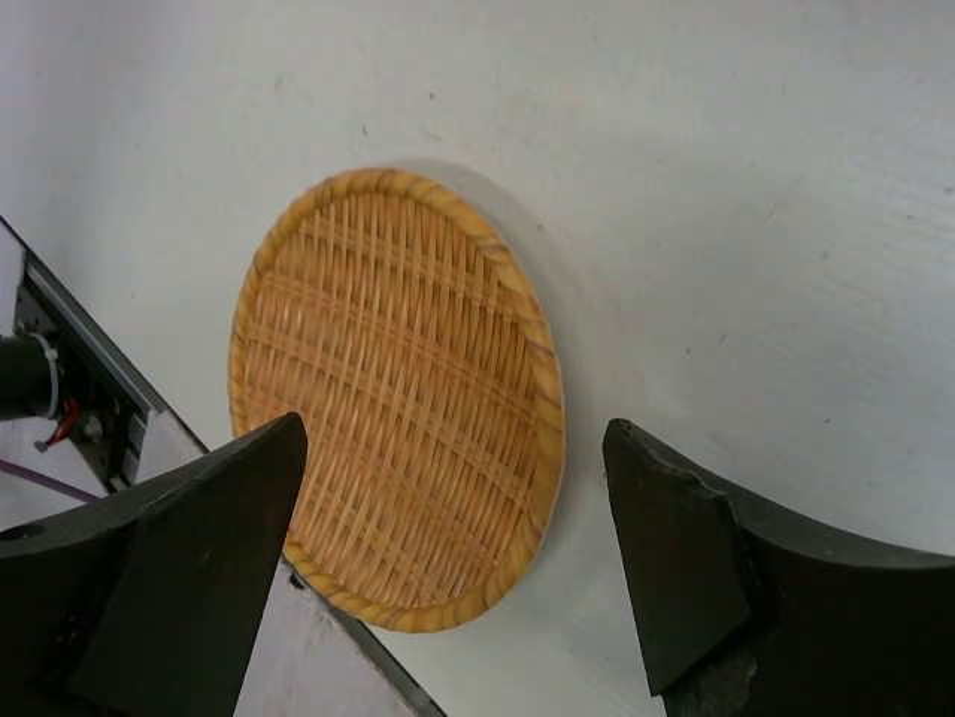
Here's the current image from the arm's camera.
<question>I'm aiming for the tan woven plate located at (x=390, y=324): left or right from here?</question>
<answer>left</answer>
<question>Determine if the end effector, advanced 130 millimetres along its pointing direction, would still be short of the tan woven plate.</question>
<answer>Nope</answer>
